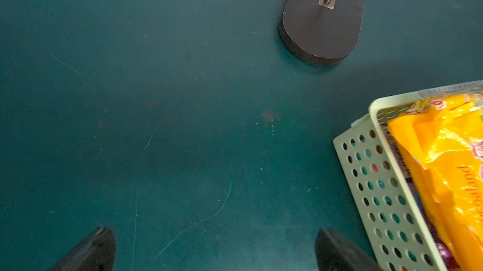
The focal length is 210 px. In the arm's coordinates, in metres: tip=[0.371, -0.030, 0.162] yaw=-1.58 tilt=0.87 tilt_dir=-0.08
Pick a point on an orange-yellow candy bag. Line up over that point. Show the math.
Orange-yellow candy bag: at (469, 180)
Going straight down, the gripper lands at: (204, 226)
Offset right in the image ≈ 0.197 m
Offset up in the image ≈ 0.032 m
Image right, in the arm's axes = (cos(yaw), sin(yaw)) = (cos(-1.58), sin(-1.58)) = (-0.009, -1.000)
Image up, in the arm's axes = (-sin(yaw), cos(yaw)) = (1.000, -0.009)
Move = offset right × image right + offset up × image up = 0.197 × (-0.009, -1.000) + 0.032 × (1.000, -0.009) = (0.030, -0.197) m
Goal = tip + move = (0.371, -0.030) + (0.030, -0.197) = (0.401, -0.227) m
Length of the move = √(0.030² + (-0.197)²) = 0.199 m
Already lined up (within 0.02 m)? 0.199 ≥ 0.02, so no
